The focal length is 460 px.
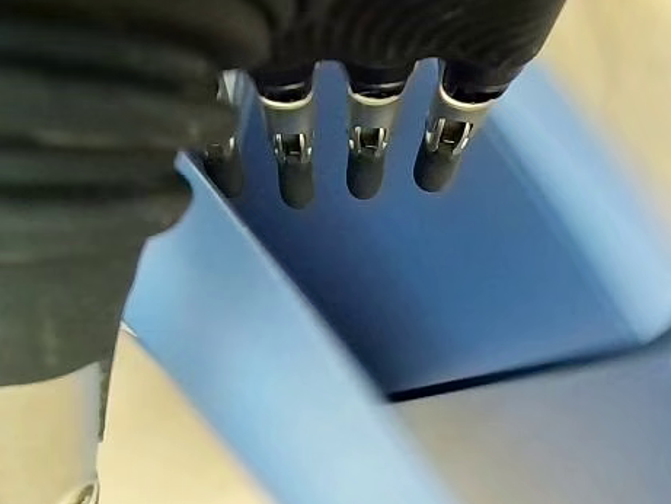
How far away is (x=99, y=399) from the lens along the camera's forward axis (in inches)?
2.67

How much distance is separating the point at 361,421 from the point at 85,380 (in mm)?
143

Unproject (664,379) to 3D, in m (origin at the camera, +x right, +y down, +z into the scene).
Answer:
(0.127, 0.050, 0.194)

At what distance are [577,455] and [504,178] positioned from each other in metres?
0.14

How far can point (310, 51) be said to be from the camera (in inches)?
3.31

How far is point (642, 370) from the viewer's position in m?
0.20

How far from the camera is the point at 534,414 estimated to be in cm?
24.0

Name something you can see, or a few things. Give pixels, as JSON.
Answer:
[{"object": "empty folder", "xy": [465, 297]}]

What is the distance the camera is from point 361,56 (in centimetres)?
8.9

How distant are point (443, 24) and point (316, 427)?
0.15 meters

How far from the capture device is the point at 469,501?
0.29 m

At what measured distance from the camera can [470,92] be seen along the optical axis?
0.14 meters

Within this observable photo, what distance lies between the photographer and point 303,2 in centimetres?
6.8

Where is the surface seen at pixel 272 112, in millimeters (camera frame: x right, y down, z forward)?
(-22, -47, 157)

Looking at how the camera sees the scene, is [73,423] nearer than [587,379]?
Yes

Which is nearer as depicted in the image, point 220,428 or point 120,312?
point 120,312

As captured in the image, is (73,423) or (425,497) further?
(425,497)
